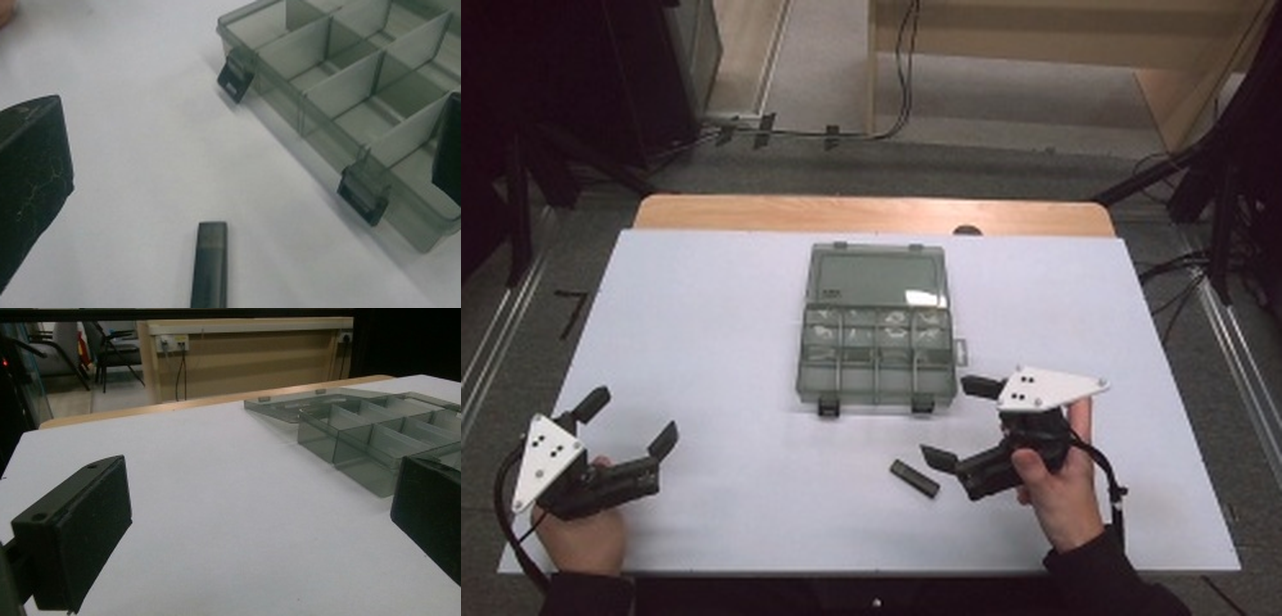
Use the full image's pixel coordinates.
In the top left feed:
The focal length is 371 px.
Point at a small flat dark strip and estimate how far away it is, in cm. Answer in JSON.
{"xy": [208, 267], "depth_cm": 18.4}
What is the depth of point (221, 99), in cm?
27.4
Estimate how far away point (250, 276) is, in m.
0.19
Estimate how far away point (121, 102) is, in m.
0.28
